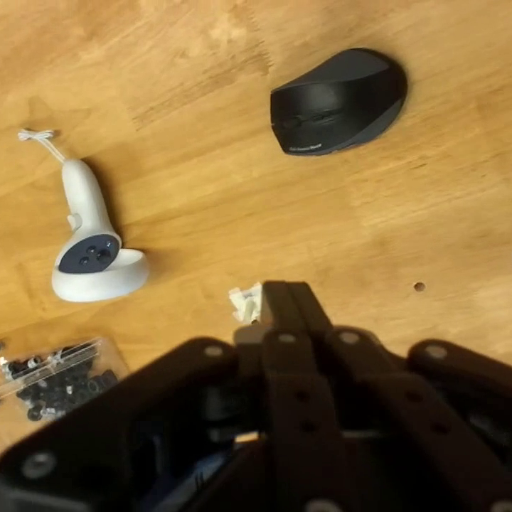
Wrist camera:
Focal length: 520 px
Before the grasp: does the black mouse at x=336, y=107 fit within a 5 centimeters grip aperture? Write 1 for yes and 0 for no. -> 0
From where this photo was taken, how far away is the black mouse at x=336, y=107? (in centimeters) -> 39.0
